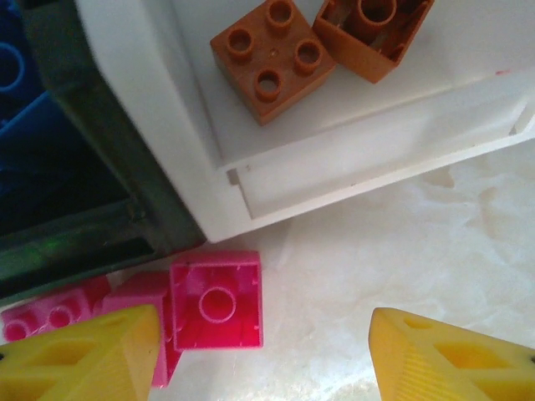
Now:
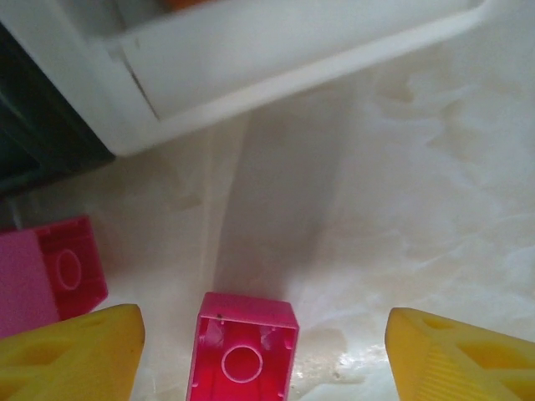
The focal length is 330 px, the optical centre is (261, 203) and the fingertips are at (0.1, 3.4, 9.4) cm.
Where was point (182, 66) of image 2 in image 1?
[278, 181]
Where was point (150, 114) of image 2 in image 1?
[246, 215]
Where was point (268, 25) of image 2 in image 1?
[352, 150]
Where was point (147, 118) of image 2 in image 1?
[243, 217]
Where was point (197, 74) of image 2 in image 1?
[288, 186]
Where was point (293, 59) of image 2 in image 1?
[365, 173]
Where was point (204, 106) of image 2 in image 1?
[288, 208]
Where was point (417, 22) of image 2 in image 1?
[467, 144]
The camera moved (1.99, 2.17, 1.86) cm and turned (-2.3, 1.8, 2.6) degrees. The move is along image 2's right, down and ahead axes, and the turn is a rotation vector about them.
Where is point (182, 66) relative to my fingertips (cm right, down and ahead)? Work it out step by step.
Match in image 1: (278, 181)
Lens distortion: small
Corrected for the turn = (278, 181) rotated by (2.3, -1.8, -2.6) degrees = (266, 167)
Shift in y = 167 − 66 = 101 px
Pixels from centre = 167 − 203 = -36 px
Depth = (focal length × move down − pixels from centre × move ahead) ÷ shift = (330 × 2.17 − (-36) × 1.86) ÷ 101 = (716.1 − (-66.96)) ÷ 101 = 783.06 ÷ 101 = 7.8 cm
Right of the camera = (x − centre x) × depth ÷ focal length = (182 − 261) × 7.8 ÷ 330 = -1.9 cm
Down from the camera = (y − centre y) × depth ÷ focal length = (66 − 203) × 7.8 ÷ 330 = -3.2 cm
From the fingertips = (right, down, depth) − fingertips = (-1.9, -3.2, 7.8) − (0.1, 3.4, 9.4) = (-2.0, -6.6, -1.6) cm
Would closing now pinch that exact spot? no
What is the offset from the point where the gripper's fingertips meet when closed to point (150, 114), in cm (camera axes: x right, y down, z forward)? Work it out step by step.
Match in image 1: (246, 215)
Lens distortion: small
Corrected for the turn = (246, 215) rotated by (2.3, -1.8, -2.6) degrees = (236, 203)
Shift in y = 203 − 114 = 89 px
Pixels from centre = 203 − 203 = 0 px
Depth = (focal length × move down − pixels from centre × move ahead) ÷ shift = (330 × 2.17 − 0 × 1.86) ÷ 89 = (716.1 − 0) ÷ 89 = 716.1 ÷ 89 = 8.0 cm
Right of the camera = (x − centre x) × depth ÷ focal length = (150 − 261) × 8.0 ÷ 330 = -2.7 cm
Down from the camera = (y − centre y) × depth ÷ focal length = (114 − 203) × 8.0 ÷ 330 = -2.2 cm
From the fingertips = (right, down, depth) − fingertips = (-2.7, -2.2, 8.0) − (0.1, 3.4, 9.4) = (-2.8, -5.6, -1.4) cm
Would closing now pinch that exact spot? no
